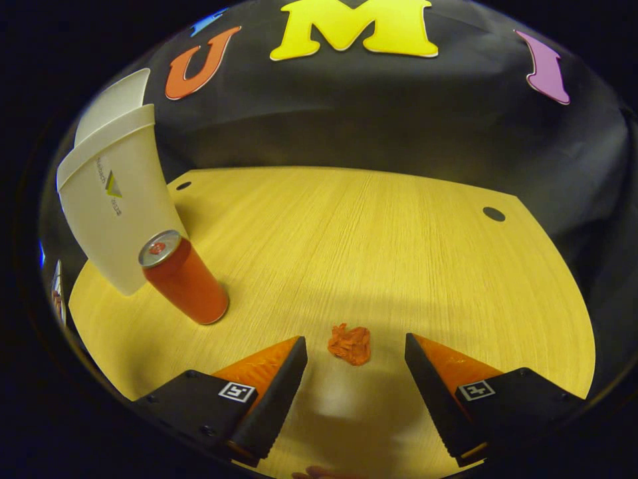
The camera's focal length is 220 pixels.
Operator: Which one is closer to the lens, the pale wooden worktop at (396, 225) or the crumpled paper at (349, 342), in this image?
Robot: crumpled paper
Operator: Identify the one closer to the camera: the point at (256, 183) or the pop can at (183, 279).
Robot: pop can at (183, 279)
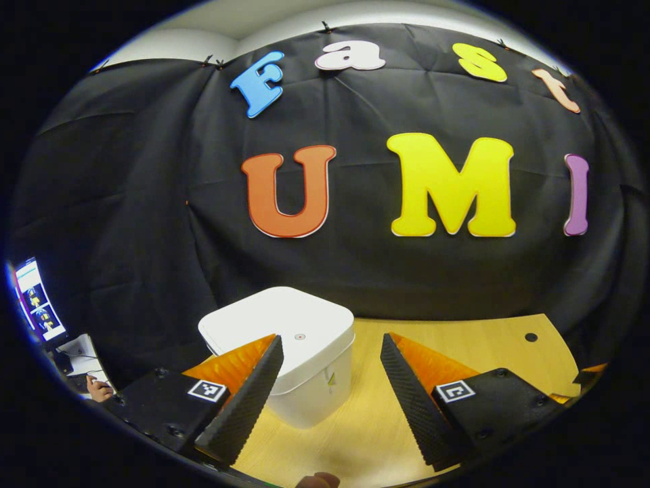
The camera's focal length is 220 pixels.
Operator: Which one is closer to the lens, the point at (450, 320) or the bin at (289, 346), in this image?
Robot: bin at (289, 346)
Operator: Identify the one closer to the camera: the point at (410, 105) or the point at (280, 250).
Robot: point at (410, 105)
